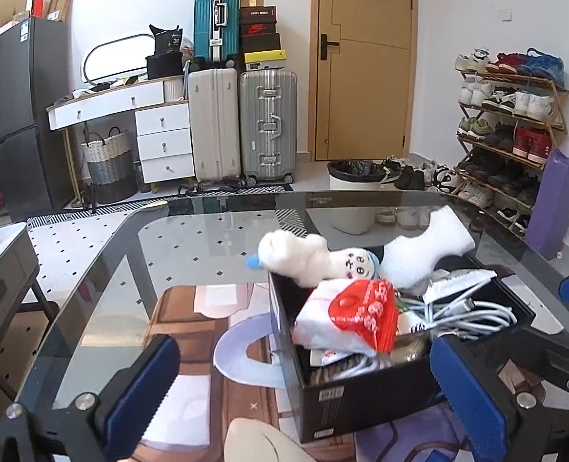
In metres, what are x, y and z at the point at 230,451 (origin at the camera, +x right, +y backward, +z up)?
(-0.038, -0.155, -0.143)

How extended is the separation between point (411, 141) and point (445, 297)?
2650mm

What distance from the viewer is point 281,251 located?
0.640ft

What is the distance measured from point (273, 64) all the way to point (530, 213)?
68.32 inches

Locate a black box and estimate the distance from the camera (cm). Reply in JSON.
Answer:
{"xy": [356, 392], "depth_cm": 13.7}

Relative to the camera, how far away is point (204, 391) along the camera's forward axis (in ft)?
0.653

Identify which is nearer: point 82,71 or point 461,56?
point 461,56

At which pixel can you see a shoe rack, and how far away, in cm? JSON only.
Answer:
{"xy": [507, 130], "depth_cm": 126.2}

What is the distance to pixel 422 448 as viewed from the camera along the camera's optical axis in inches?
5.79

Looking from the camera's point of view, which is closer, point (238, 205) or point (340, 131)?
point (238, 205)

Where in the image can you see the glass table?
[112, 285]

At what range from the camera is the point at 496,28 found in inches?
48.11

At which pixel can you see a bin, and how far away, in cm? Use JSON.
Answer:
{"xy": [352, 182], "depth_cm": 118.7}

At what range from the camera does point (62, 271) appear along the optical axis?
109.2cm

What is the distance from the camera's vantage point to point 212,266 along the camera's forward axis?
1.161 ft

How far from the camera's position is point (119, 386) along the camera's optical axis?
0.226 ft

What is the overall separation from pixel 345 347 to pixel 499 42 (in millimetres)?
2119

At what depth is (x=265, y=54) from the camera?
1.647 metres

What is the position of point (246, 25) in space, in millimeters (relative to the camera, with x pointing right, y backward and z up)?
(-266, -1588, 1323)

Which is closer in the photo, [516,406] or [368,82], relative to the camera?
[516,406]

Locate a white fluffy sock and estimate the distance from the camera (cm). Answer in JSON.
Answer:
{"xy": [425, 247], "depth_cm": 21.0}

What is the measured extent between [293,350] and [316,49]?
238.2 cm
